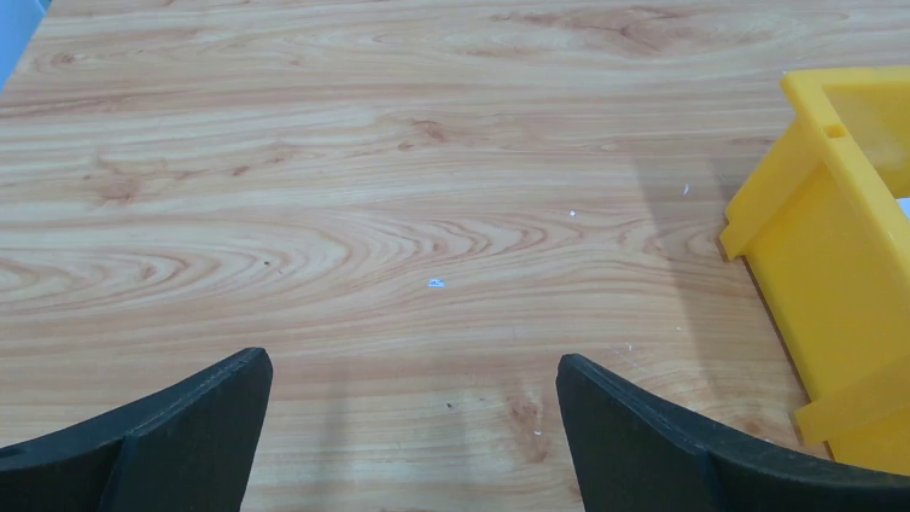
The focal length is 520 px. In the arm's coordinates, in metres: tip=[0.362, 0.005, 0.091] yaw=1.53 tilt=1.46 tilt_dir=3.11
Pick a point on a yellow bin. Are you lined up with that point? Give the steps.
Yellow bin: pixel (816, 230)
Spot straight below the gripper: (420, 445)
Error right in the picture ≈ 0.154 m
Error up in the picture ≈ 0.065 m
Picture right, in the arm's axes = (cos(yaw), sin(yaw)) = (cos(1.53), sin(1.53)) = (0.041, 0.999)
Picture up, in the arm's axes = (-sin(yaw), cos(yaw)) = (-0.999, 0.041)
Move = error right × picture right + error up × picture up = 0.154 × (0.041, 0.999) + 0.065 × (-0.999, 0.041) = (-0.059, 0.157) m
New position = tip + move = (0.362, 0.005) + (-0.059, 0.157) = (0.303, 0.162) m
Length of the move = √((-0.059)² + 0.157²) = 0.168 m
Lined up (within 0.02 m)? 0.168 ≥ 0.02, so no
